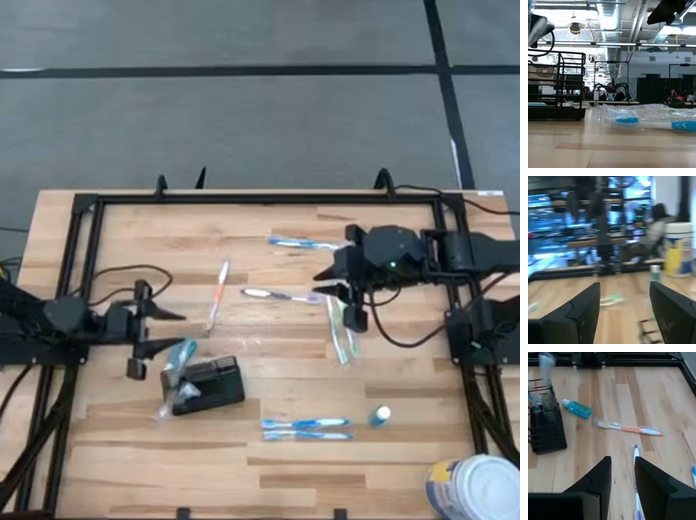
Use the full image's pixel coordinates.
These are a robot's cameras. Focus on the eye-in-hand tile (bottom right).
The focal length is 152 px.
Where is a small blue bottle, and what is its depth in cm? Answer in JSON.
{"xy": [577, 408], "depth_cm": 43.5}
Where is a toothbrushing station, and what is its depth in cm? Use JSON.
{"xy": [542, 422], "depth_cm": 40.8}
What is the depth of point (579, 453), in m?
0.379
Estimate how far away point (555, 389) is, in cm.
50.1
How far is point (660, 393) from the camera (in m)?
0.519
